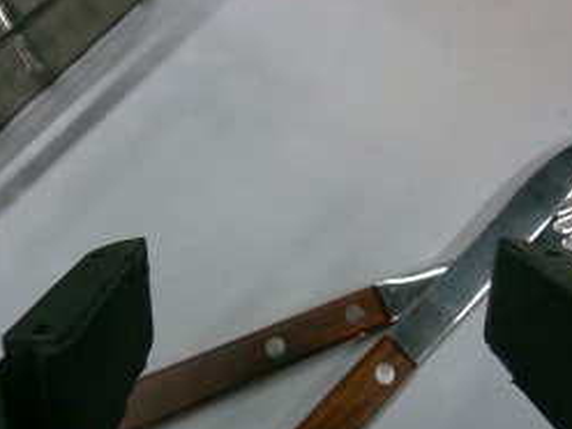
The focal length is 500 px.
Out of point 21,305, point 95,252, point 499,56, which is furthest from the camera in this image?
point 499,56

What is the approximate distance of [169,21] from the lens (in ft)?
0.659

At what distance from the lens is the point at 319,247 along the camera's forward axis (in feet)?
0.563

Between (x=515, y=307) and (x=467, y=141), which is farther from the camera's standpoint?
(x=467, y=141)

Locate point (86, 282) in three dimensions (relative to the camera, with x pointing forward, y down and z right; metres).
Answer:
(0.078, 0.011, -0.031)

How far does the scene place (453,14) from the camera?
0.197m

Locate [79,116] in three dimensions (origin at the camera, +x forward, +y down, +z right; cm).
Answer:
(19.0, -3.7, -7.8)

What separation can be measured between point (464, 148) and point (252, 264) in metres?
0.086

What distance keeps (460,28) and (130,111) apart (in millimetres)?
130

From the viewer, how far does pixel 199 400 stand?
15.2 centimetres

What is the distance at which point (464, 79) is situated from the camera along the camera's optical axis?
0.189m

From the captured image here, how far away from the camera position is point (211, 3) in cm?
20.3

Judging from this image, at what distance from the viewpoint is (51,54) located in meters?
0.183

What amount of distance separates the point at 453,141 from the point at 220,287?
0.320 feet

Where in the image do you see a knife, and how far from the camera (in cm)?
(439, 303), 16.0 cm

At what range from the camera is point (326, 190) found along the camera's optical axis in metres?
0.178

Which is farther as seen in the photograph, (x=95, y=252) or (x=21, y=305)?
(x=21, y=305)

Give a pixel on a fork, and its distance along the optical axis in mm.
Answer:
(390, 303), 161 mm

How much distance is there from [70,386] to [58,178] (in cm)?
13.5
